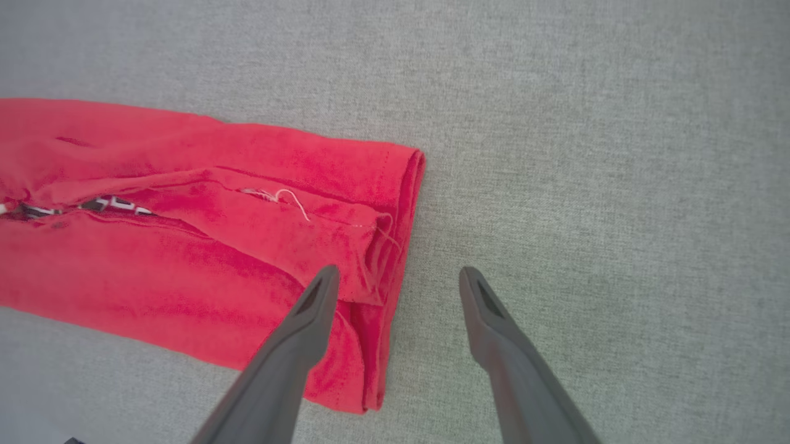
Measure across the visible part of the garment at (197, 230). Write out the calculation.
Actual size ≈ 13.0 cm
Endpoints: (179, 351), (214, 119)
Apparent size = √((214 − 179)² + (351 − 119)²) = 235 px
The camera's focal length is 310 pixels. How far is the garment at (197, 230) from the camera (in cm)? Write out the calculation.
Distance = focal length × actual size / apparent size = 310 × 13.0 / 235 = 17.1 cm
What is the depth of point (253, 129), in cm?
16.2
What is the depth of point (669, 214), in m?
0.132
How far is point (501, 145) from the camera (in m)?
0.149
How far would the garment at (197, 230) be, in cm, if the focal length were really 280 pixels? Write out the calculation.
Distance = focal length × actual size / apparent size = 280 × 13.0 / 235 = 15.5 cm
